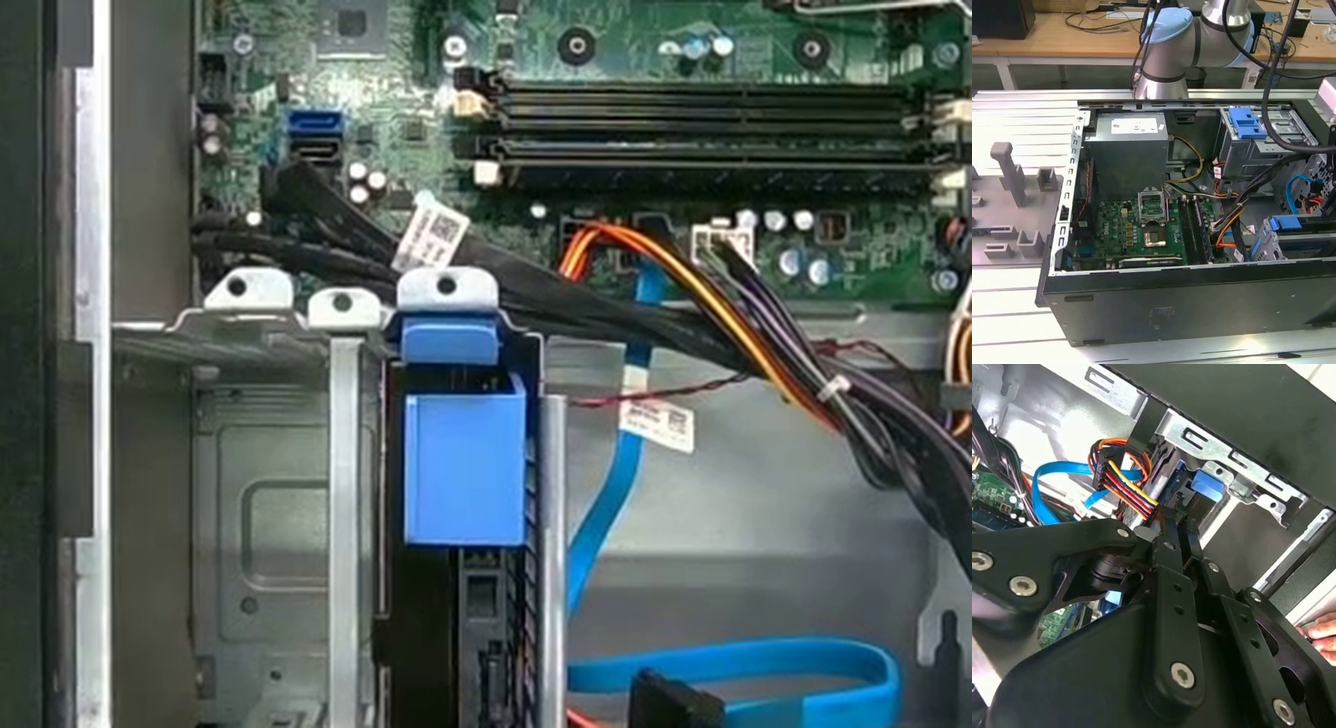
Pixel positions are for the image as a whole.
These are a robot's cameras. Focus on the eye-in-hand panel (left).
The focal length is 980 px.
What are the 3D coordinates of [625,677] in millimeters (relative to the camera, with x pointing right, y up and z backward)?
(31, -71, -218)

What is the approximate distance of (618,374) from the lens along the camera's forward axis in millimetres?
294

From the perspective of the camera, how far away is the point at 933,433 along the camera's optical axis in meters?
0.252

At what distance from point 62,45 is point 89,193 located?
24 mm

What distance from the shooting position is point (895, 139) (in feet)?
1.029

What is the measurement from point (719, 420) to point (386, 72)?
158mm

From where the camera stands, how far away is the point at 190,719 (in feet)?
0.979

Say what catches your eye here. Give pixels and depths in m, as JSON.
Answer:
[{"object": "drive cage", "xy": [262, 302], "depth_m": 0.168}]

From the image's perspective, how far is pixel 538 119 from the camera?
1.016 feet

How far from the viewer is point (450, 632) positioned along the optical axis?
174 mm

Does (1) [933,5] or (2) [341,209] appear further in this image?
(1) [933,5]

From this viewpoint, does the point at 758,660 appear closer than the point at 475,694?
No

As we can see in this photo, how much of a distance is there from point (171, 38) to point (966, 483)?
9.54 inches

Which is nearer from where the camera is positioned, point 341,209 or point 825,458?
point 341,209

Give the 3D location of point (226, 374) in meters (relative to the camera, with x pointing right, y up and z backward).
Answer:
(-0.085, -0.003, -0.317)

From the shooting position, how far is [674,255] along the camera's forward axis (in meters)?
0.271

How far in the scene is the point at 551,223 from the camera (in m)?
0.310

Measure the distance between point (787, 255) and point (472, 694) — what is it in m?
0.193
